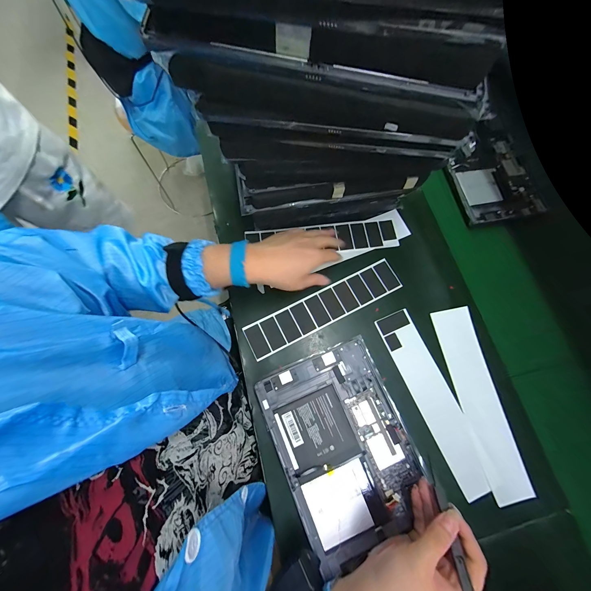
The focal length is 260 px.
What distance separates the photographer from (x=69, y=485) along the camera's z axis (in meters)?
0.147

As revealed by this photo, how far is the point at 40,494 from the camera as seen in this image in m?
0.135

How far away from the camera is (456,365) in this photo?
412mm

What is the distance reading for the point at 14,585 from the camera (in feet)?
0.396

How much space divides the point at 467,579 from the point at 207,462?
0.274 m

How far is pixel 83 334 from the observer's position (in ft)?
0.629

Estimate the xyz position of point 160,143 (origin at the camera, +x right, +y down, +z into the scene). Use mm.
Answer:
(-464, -523, 894)

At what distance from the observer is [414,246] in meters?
0.460

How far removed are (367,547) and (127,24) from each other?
1125 millimetres

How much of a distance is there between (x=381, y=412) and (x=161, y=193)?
56.87 inches

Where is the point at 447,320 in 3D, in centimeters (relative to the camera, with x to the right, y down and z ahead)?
(24.3, 4.0, 41.8)

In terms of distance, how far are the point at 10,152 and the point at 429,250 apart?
2.277ft

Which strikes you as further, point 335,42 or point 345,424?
point 345,424

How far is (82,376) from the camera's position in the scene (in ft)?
0.619

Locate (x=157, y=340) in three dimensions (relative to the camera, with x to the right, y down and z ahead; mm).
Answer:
(-139, 45, 262)

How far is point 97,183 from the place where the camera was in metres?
0.599

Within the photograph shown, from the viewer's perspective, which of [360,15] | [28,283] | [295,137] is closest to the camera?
[360,15]

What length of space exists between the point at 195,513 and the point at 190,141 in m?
1.000

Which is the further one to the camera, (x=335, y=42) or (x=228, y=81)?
(x=228, y=81)

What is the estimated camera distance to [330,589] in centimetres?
28.9

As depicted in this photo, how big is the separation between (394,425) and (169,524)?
27.7cm

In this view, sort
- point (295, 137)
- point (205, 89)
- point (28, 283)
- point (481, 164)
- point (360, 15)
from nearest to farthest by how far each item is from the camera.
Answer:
point (360, 15) < point (28, 283) < point (205, 89) < point (295, 137) < point (481, 164)

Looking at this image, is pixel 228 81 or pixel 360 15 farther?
pixel 228 81
